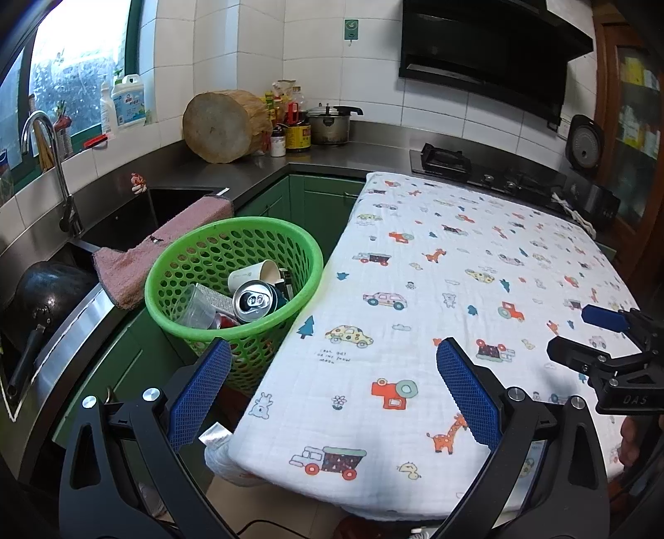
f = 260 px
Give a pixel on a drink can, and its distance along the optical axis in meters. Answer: 254,301, 0.294 m
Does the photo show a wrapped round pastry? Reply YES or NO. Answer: NO
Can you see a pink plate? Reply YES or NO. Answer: NO
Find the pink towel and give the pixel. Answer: 137,265
